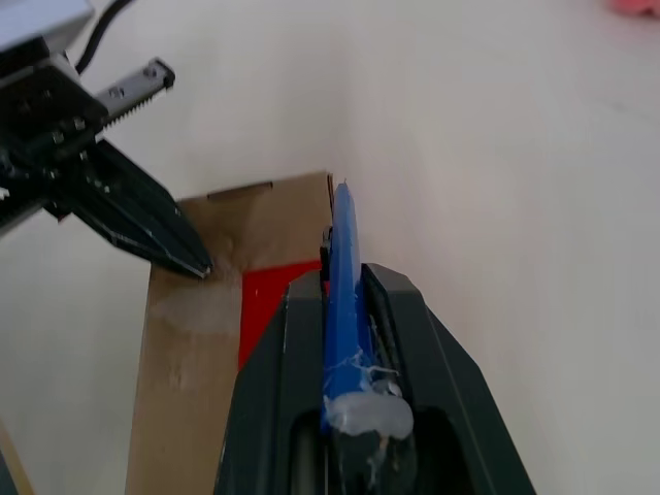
Does pixel (387, 365) appear closer to the camera than pixel (236, 320) in this picture? Return a boolean. true
Does pixel (286, 318) appear closer to the camera than pixel (316, 184) in this picture? Return a boolean. true
Does pixel (138, 438) appear closer to the camera than pixel (311, 177) in this picture? Return a boolean. true
From this vantage point, how far off is pixel (147, 358)? 16.9 centimetres
Roughly how far is pixel (286, 318) from pixel (236, 320) in the actual scene? 10.3 centimetres
